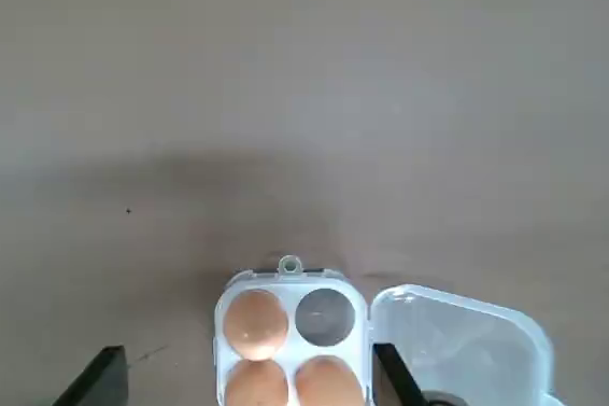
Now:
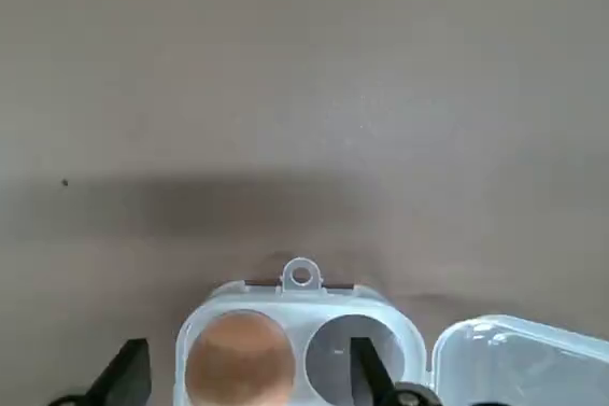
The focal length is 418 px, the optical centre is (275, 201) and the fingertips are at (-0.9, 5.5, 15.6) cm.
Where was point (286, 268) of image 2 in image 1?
[280, 262]
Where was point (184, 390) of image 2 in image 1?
[223, 338]
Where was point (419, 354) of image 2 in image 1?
[363, 310]
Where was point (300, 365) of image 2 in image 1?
[291, 321]
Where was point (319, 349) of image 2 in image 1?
[302, 311]
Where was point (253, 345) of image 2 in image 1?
[262, 311]
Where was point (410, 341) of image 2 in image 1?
[358, 304]
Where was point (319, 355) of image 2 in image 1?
[302, 315]
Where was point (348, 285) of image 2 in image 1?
[319, 269]
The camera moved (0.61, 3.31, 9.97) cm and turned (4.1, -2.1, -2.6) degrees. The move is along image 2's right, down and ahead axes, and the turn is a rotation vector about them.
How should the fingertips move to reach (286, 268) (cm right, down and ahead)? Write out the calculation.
Match in image 1: (280, 262)
Lens distortion: small
With the camera's turn undone = (280, 262) rotated by (-4.1, 2.1, 2.6) degrees = (292, 294)
Disparity in y = 294 − 268 = 26 px
Pixels from centre = 294 − 201 = 93 px
Depth = (focal length × move down − pixels from centre × move ahead) ÷ disparity = (418 × 3.31 − 93 × 9.97) ÷ 26 = (1383.58 − 927.21) ÷ 26 = 456.37 ÷ 26 = 17.6 cm
Right of the camera = (x − centre x) × depth ÷ focal length = (286 − 275) × 17.6 ÷ 418 = 0.5 cm
Down from the camera = (y − centre y) × depth ÷ focal length = (268 − 201) × 17.6 ÷ 418 = 2.8 cm
Offset = (right, down, depth) − fingertips = (0.5, 2.8, 17.6) − (-0.9, 5.5, 15.6) = (1.4, -2.7, 2.0) cm
Between the fingers? no
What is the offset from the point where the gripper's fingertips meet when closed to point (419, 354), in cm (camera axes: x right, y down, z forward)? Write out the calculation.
Match in image 1: (363, 310)
Lens distortion: small
With the camera's turn undone = (363, 310) rotated by (-4.1, 2.1, 2.6) degrees = (375, 348)
Disparity in x = 375 − 419 = -44 px
Pixels from centre = 375 − 275 = 100 px
Depth = (focal length × move right − pixels from centre × move ahead) ÷ disparity = (418 × 0.61 − 100 × 9.97) ÷ (-44) = (254.98 − 997) ÷ (-44) = -742.02 ÷ (-44) = 16.9 cm
Right of the camera = (x − centre x) × depth ÷ focal length = (419 − 275) × 16.9 ÷ 418 = 5.8 cm
Down from the camera = (y − centre y) × depth ÷ focal length = (354 − 201) × 16.9 ÷ 418 = 6.2 cm
Offset = (right, down, depth) − fingertips = (5.8, 6.2, 16.9) − (-0.9, 5.5, 15.6) = (6.7, 0.7, 1.3) cm
Between the fingers? no
